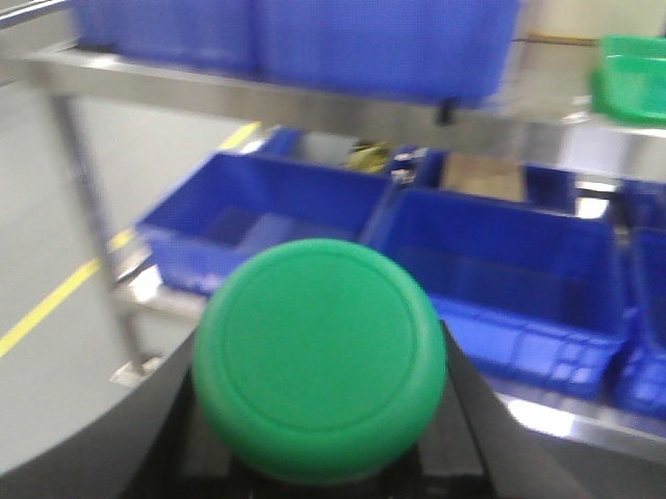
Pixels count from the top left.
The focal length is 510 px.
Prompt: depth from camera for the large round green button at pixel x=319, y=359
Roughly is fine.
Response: Around 0.08 metres.

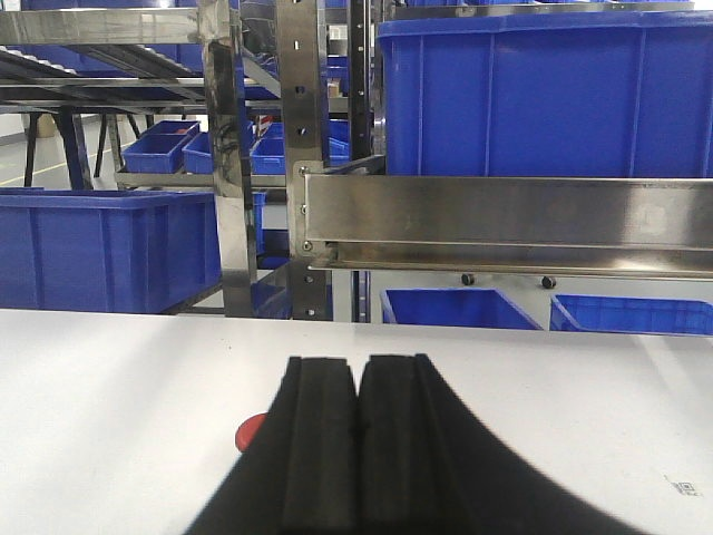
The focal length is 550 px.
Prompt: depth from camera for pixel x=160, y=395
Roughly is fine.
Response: Around 0.51 metres.

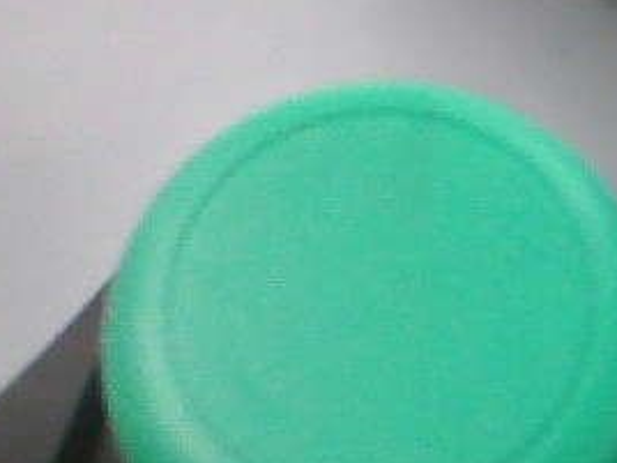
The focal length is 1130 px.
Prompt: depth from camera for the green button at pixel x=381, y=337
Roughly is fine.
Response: Around 0.08 metres.

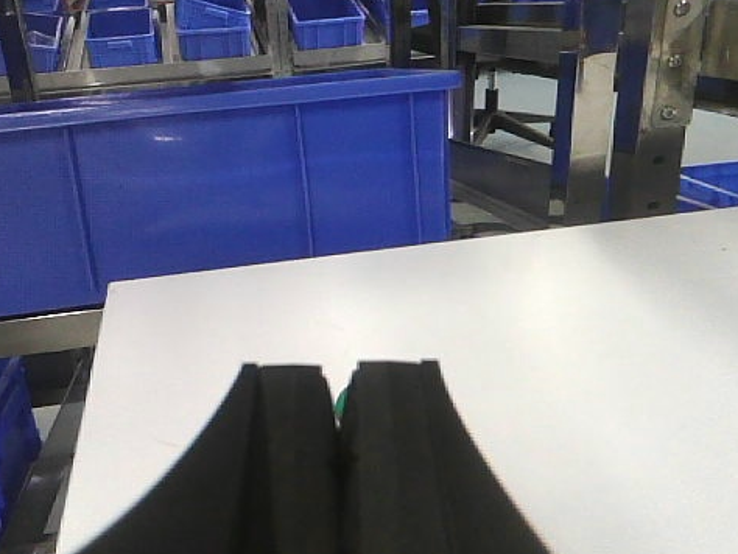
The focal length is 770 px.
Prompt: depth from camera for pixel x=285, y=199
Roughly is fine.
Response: Around 0.67 metres.

